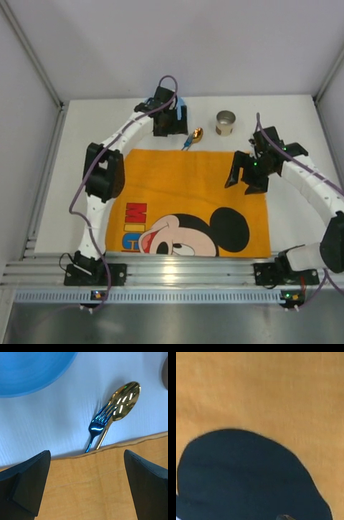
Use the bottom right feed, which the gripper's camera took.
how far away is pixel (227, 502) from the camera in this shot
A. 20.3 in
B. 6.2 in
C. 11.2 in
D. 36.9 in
C
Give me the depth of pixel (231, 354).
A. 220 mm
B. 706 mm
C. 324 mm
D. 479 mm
A
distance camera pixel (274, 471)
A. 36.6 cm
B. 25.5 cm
B
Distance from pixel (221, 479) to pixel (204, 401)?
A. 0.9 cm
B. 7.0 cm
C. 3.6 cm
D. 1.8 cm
B
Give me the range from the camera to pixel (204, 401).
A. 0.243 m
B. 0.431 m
A
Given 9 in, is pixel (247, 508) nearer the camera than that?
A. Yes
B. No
B
